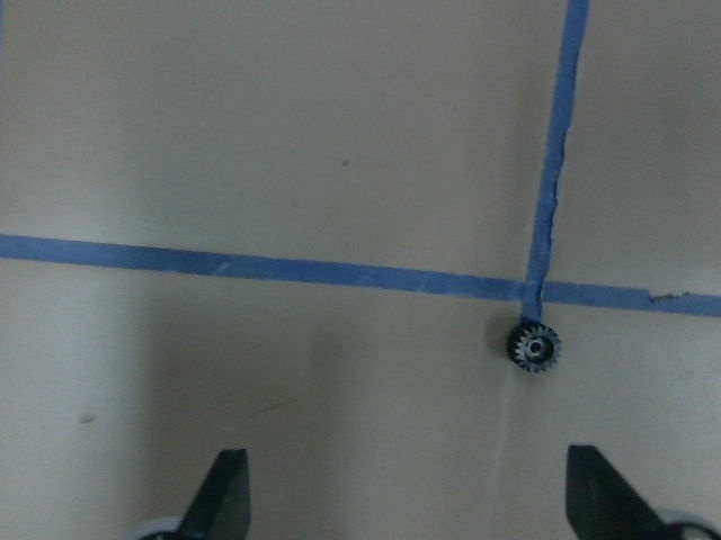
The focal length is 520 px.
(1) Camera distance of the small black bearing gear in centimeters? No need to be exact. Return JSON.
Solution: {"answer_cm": 24}
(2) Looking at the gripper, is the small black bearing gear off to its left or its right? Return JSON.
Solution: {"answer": "right"}
